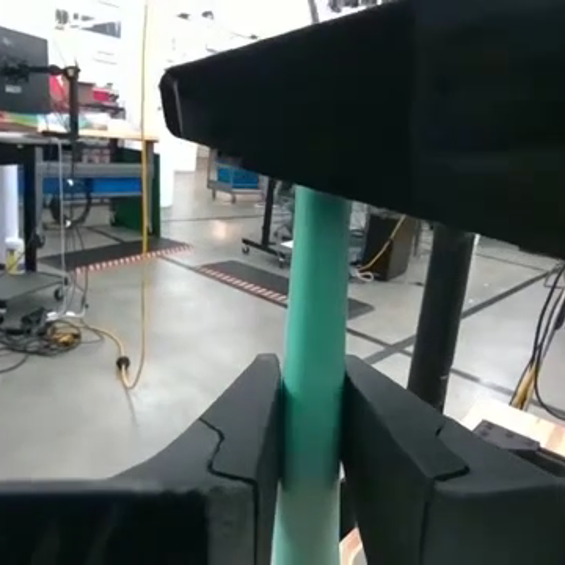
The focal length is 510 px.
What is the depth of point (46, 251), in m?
3.61
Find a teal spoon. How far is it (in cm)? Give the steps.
Location: (314, 298)
Edges: (281, 375), (344, 377)
Span in the image = √((344 - 281)² + (377 - 375)²) = 63 px
True span ≈ 1.1 cm
Distance = focal length × true span / span in the image = 510 × 1.1 / 63 = 8.9 cm
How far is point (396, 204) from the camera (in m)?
0.07
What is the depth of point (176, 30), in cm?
523.2
